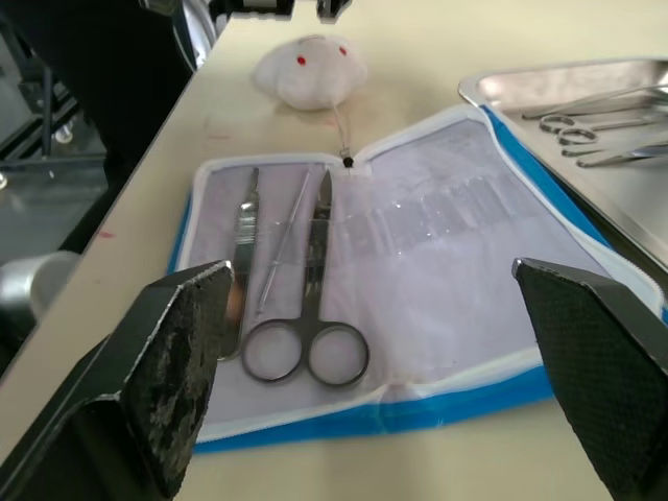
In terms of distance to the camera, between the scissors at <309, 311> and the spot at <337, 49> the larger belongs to the spot at <337, 49>.
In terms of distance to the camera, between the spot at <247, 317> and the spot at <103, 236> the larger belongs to the spot at <103, 236>.
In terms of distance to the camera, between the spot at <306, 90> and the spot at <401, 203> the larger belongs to the spot at <306, 90>.
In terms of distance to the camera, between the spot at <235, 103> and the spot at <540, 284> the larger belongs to the spot at <235, 103>.
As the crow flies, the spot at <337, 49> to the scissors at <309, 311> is 207 mm.
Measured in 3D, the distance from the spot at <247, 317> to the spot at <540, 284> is 95 mm.
